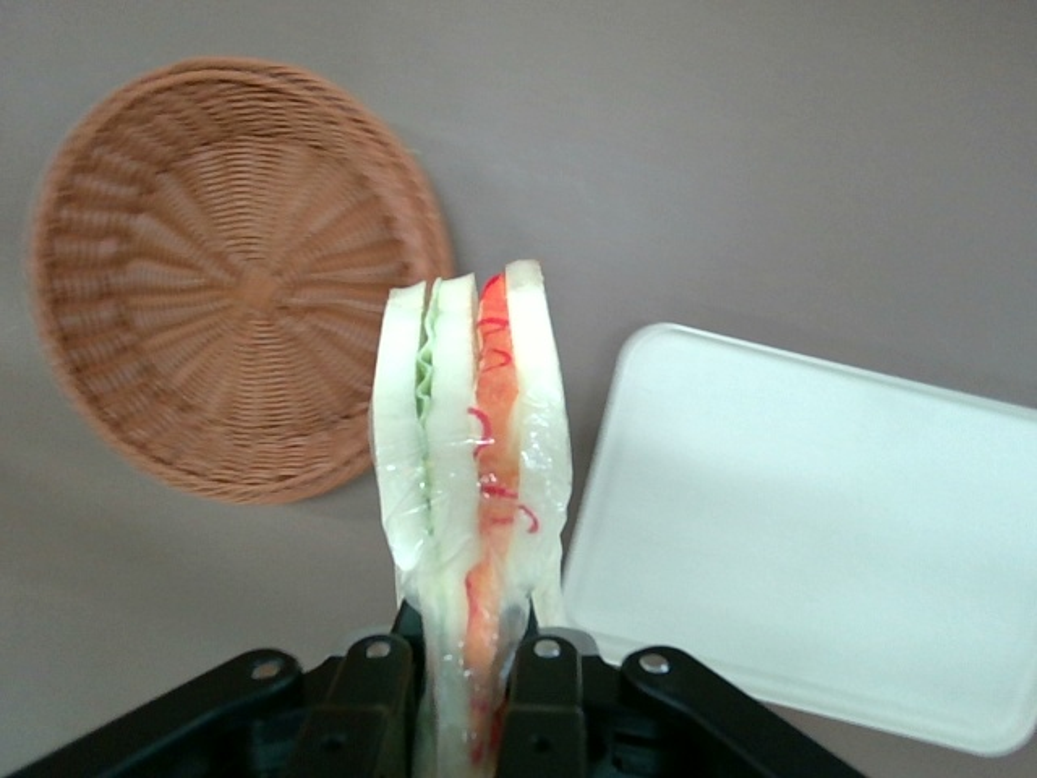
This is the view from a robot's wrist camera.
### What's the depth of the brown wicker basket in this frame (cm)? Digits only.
45.3

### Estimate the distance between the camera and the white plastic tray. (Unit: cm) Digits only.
47.3

